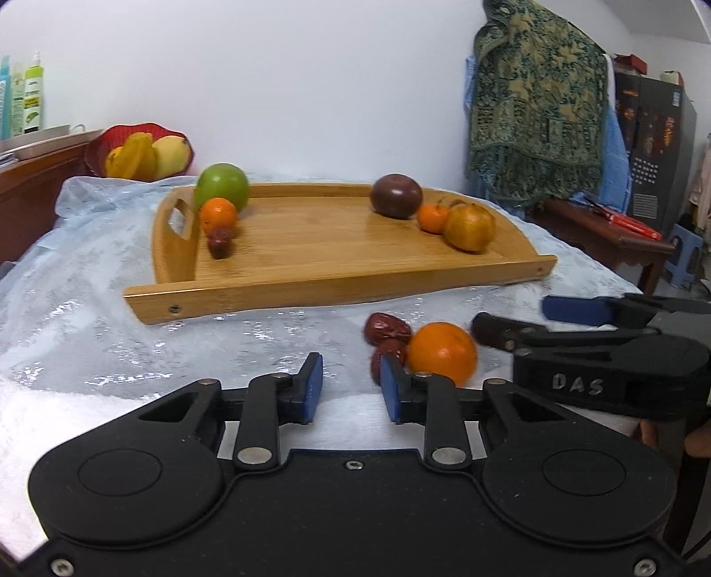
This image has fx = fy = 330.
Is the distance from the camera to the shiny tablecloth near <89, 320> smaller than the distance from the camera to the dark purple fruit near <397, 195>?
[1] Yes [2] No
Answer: [1] Yes
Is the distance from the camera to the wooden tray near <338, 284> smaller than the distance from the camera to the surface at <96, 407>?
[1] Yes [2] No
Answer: [2] No
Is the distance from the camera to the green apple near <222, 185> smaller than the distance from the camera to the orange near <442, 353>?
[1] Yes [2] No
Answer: [2] No
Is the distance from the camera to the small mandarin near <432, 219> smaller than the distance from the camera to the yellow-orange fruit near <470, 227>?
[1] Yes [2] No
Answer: [2] No
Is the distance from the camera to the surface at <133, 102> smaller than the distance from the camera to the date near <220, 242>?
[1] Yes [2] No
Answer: [2] No
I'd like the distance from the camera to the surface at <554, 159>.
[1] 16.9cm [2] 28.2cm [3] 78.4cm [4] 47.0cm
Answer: [3] 78.4cm
